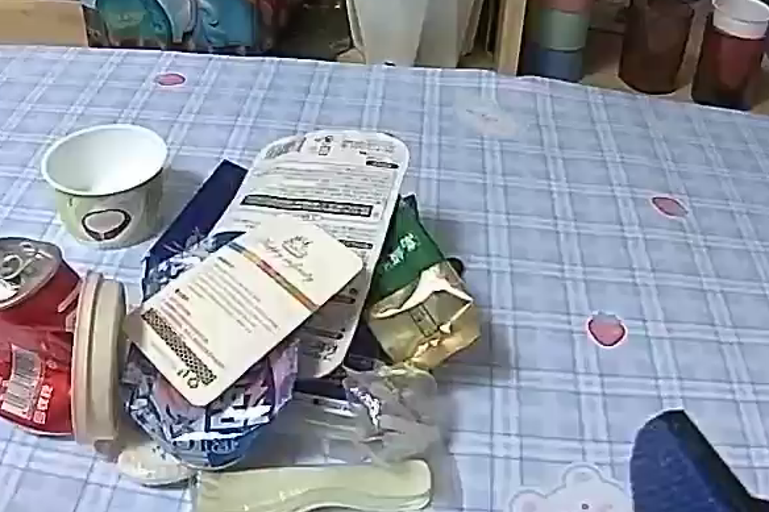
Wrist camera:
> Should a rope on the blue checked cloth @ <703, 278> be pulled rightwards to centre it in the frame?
No
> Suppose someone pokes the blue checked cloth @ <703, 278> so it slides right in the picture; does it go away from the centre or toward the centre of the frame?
Away from the centre
